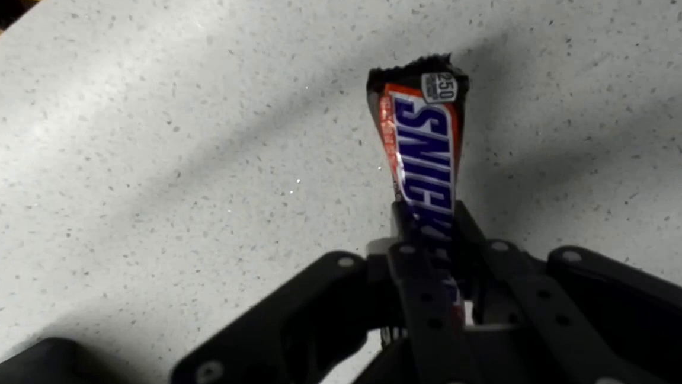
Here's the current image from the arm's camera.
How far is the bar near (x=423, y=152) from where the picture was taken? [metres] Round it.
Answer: 0.15 m
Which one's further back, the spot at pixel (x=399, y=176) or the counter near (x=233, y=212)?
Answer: The counter near (x=233, y=212)
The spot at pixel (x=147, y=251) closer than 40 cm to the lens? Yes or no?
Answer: Yes
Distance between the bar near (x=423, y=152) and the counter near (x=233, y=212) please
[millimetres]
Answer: 119 mm
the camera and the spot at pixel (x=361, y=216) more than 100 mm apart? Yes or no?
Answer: Yes
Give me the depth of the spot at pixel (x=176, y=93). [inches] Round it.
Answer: 8 in
